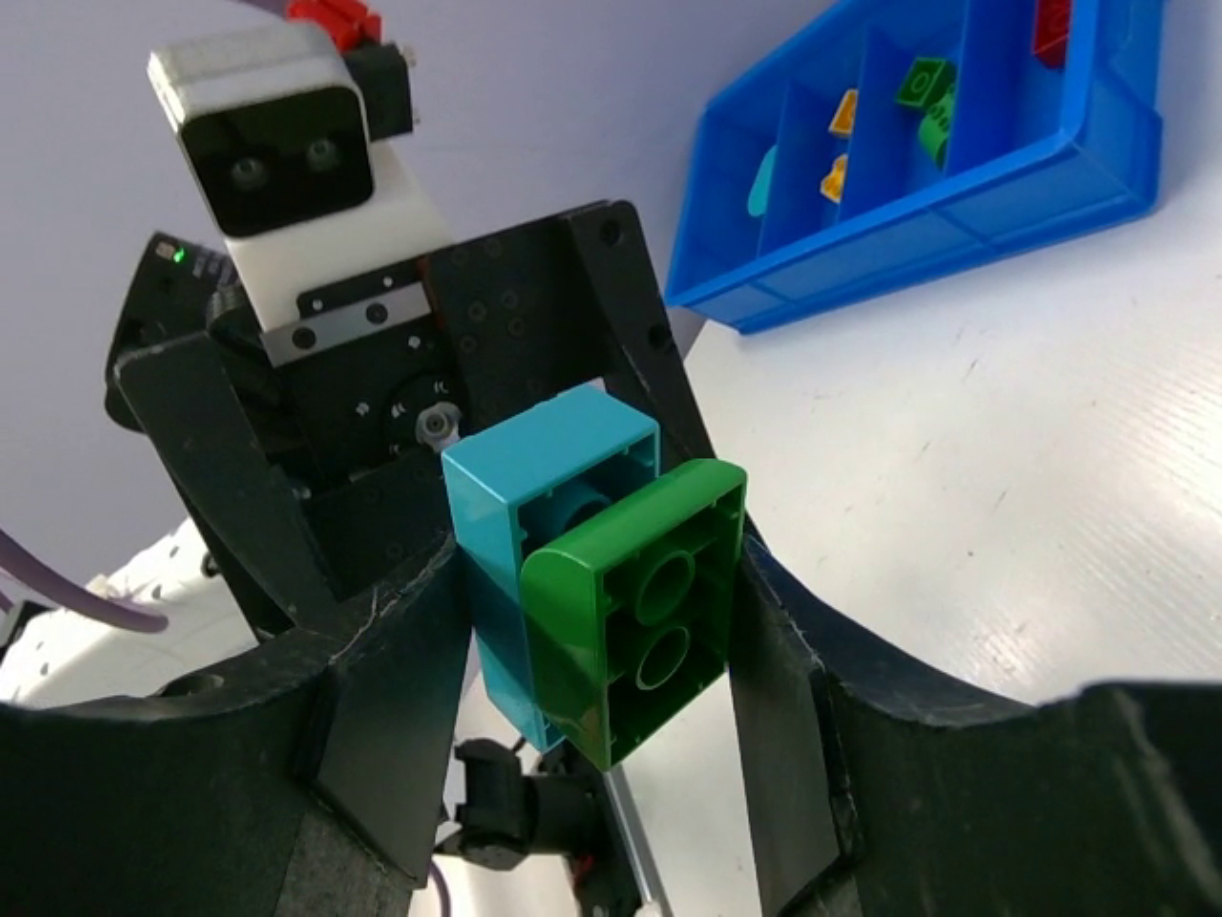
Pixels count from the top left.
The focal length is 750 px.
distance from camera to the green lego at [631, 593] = 0.11 m.
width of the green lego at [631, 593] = 0.05 m.
